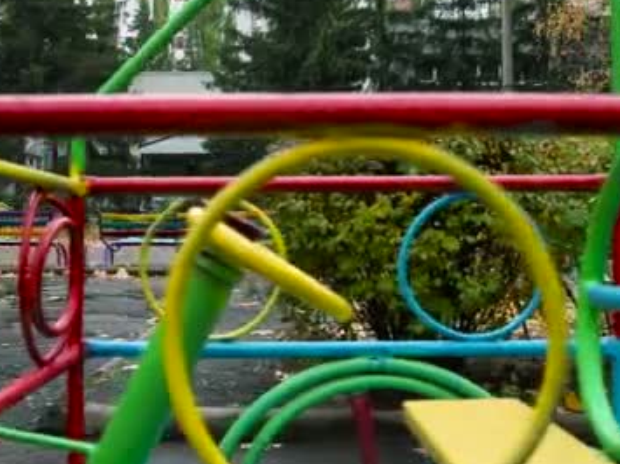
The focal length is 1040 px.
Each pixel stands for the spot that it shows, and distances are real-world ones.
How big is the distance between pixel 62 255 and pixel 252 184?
12397 millimetres

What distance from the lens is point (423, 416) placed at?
5.70ft

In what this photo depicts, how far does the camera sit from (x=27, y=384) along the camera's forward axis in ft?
6.00

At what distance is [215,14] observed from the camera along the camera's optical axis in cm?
3967

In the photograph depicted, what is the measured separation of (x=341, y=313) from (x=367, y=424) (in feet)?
5.25

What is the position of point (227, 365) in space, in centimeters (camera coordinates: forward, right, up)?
(625, -49, -80)

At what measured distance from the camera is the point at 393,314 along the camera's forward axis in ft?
15.8

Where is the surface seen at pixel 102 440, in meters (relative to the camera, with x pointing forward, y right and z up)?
(0.86, -0.17, -0.17)

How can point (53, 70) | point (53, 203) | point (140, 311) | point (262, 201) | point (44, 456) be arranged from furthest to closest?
point (53, 70)
point (140, 311)
point (262, 201)
point (44, 456)
point (53, 203)

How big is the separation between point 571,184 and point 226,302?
1.67 metres

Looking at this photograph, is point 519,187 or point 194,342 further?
point 519,187

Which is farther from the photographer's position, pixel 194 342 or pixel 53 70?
pixel 53 70

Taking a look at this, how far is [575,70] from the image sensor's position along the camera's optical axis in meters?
20.5

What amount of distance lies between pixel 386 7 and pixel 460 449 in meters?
28.5

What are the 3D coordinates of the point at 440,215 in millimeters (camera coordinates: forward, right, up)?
(4686, 589, 75)

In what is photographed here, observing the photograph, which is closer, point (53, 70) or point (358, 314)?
point (358, 314)

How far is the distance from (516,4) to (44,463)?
1085 inches

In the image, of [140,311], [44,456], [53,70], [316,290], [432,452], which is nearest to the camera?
[316,290]

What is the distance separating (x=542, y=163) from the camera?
484 cm

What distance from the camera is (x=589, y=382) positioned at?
1185 millimetres

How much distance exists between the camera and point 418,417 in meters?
1.75

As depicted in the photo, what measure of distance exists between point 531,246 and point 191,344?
273 mm

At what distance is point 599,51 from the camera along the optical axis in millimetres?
17064
